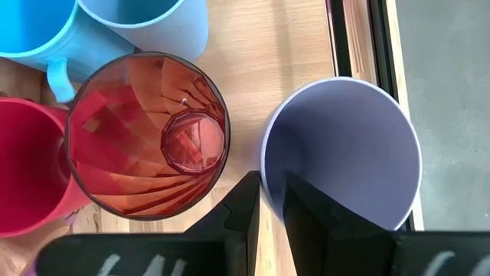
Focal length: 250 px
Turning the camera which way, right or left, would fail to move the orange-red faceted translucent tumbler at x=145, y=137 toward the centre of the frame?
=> Right.
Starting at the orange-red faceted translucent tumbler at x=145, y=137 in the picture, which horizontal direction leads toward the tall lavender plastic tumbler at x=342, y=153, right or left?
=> Right.
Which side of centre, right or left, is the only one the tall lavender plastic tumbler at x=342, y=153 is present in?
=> Right.
